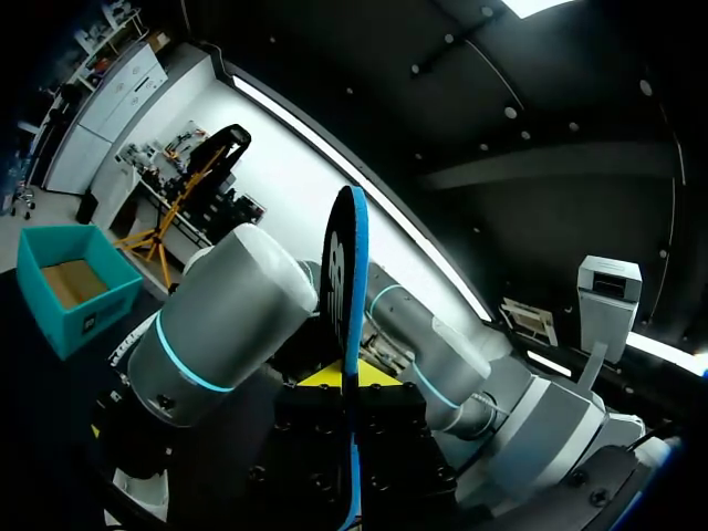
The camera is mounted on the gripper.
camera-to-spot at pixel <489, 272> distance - 3.79 m.
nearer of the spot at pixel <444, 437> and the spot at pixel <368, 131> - The spot at pixel <444, 437>.
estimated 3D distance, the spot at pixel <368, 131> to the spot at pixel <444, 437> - 3.27 m.
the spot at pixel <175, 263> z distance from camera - 2.52 m.
